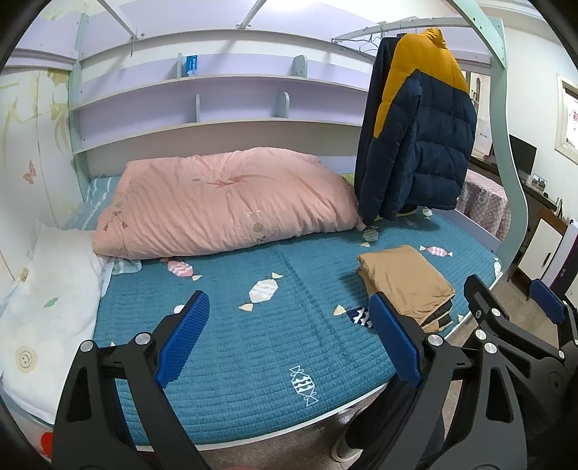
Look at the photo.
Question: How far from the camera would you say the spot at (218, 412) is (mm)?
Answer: ~312 mm

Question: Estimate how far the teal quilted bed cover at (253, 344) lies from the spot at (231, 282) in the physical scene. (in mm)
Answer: ~213 mm

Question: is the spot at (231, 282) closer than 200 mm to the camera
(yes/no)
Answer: No

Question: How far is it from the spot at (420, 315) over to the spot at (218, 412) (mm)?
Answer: ~502 mm

